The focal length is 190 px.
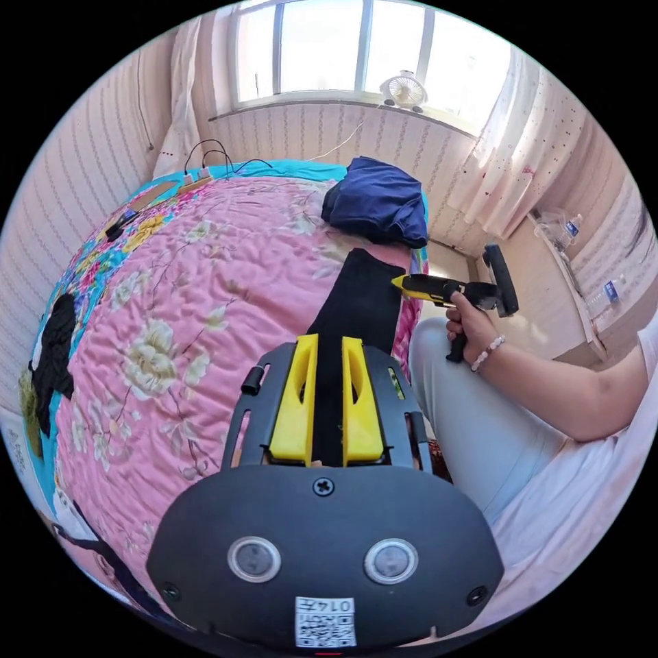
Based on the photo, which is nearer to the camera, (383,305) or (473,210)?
(383,305)

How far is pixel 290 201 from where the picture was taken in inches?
22.44

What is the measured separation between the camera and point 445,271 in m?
1.360

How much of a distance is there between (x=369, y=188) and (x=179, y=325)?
0.581 metres

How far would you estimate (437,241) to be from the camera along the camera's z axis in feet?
4.911

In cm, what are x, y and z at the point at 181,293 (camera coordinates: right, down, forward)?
(-36.6, -10.4, 38.6)

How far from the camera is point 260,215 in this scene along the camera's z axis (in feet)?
1.730

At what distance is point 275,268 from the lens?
417 mm

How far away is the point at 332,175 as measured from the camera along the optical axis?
688mm

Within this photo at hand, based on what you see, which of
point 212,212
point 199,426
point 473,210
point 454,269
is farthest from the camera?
point 454,269

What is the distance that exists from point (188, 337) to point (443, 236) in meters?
1.913

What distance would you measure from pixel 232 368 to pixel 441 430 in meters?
0.414

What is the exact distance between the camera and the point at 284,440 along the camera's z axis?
64 millimetres

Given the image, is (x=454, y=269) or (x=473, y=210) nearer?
(x=473, y=210)

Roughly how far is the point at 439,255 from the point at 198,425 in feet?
6.048

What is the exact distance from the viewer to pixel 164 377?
306 millimetres

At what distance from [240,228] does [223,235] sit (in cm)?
5.6

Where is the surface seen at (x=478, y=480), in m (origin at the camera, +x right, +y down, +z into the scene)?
(0.257, 0.252, 0.217)

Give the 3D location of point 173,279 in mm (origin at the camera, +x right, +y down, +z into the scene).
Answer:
(-416, -146, 399)

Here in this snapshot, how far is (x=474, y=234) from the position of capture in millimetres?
1254

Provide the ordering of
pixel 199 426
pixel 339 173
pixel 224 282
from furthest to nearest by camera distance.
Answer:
pixel 339 173 > pixel 224 282 > pixel 199 426

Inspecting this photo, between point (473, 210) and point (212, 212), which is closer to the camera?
point (212, 212)

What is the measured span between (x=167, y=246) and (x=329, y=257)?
540 millimetres
